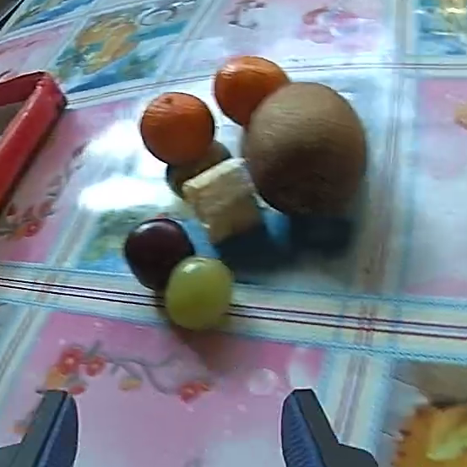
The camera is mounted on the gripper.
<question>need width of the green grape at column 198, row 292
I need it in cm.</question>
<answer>~2.4 cm</answer>
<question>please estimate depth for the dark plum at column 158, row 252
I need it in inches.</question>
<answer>~7.6 in</answer>
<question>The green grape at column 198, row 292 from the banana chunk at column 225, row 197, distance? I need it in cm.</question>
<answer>~4.1 cm</answer>
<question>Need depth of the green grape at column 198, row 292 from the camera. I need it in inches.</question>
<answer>~7.0 in</answer>
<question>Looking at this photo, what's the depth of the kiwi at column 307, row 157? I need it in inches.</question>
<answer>~7.0 in</answer>
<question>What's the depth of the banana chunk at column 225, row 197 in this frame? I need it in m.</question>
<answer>~0.196 m</answer>
